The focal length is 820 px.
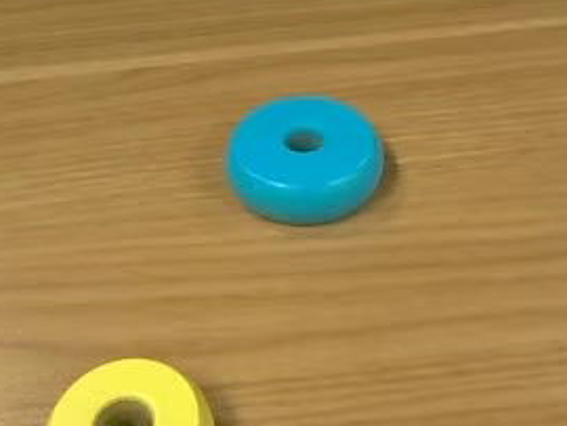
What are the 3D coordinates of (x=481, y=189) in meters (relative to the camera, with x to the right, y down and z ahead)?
(0.079, -0.010, 0.332)

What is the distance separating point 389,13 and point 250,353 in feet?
0.75

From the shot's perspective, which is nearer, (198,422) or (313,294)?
(198,422)

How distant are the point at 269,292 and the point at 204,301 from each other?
0.02 m

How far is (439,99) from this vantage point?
1.230ft

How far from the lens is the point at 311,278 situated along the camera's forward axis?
0.30 meters

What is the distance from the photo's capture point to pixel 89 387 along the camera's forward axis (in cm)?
24.6

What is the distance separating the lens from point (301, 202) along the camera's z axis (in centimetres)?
30.9

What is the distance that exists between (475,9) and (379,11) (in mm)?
51

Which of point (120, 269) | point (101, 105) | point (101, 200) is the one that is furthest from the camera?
point (101, 105)

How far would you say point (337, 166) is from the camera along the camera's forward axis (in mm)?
313

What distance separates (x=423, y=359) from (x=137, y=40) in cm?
23.7

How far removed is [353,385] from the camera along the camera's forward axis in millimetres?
269

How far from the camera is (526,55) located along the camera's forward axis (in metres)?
0.40

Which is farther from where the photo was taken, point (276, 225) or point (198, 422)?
point (276, 225)

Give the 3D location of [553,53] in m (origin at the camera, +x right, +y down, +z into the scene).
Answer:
(0.132, -0.078, 0.399)

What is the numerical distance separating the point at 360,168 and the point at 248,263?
0.06 meters

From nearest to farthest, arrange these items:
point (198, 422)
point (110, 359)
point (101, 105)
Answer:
point (198, 422), point (110, 359), point (101, 105)

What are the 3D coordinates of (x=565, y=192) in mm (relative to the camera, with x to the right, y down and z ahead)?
(111, -9, 329)

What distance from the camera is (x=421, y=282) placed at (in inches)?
11.74

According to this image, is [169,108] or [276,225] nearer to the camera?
[276,225]

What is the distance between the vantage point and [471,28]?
16.45 inches

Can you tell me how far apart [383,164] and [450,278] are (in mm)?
54
